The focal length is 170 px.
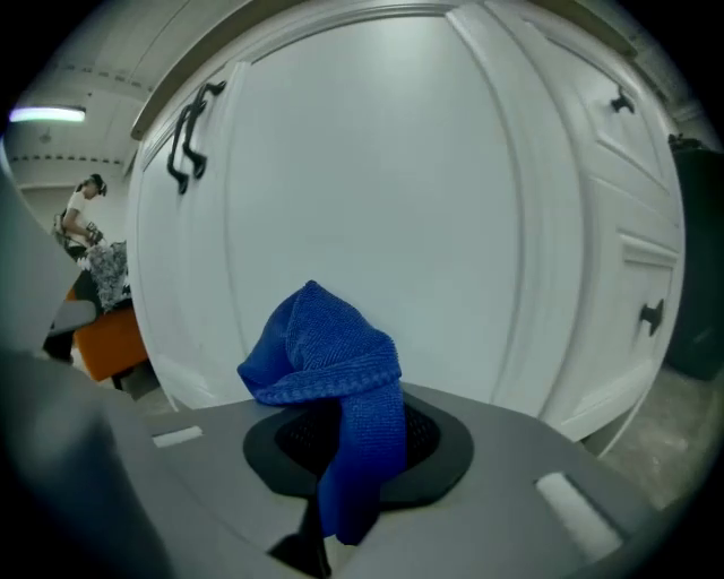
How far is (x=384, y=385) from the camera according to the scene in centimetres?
7.2

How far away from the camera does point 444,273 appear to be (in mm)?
81

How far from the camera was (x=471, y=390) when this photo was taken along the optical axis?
9.0 cm

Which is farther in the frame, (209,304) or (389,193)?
(209,304)

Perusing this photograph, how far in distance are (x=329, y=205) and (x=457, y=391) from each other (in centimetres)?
13.6

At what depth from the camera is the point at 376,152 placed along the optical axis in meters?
0.074

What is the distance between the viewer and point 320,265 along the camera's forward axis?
92 millimetres

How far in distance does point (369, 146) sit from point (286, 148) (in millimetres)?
52

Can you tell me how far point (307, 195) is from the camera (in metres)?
0.086

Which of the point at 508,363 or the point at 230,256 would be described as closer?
the point at 508,363

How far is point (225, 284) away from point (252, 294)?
0.099 feet

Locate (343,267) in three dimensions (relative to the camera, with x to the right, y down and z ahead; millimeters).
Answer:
(-10, -13, 90)

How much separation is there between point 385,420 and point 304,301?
0.237 feet

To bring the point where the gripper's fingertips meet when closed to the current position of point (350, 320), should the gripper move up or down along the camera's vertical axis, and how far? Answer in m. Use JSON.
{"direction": "up", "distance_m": 0.038}

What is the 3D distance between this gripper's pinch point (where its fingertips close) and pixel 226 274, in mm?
115

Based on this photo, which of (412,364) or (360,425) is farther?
(412,364)

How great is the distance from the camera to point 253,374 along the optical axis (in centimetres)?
9.0

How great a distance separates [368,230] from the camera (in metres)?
0.084

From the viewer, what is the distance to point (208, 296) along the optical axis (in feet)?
0.385

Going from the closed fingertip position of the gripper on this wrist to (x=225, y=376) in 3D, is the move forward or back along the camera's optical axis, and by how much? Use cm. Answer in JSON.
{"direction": "forward", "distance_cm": 2.7}

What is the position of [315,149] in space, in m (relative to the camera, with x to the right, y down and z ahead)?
(-0.027, -0.082, 0.079)

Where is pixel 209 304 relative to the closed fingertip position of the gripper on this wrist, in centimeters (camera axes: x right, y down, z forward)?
(-12.4, -4.2, 1.2)

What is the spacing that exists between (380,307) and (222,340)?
142mm

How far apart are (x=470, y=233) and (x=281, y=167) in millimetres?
114

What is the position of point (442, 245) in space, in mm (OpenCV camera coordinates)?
(40, -23, 78)
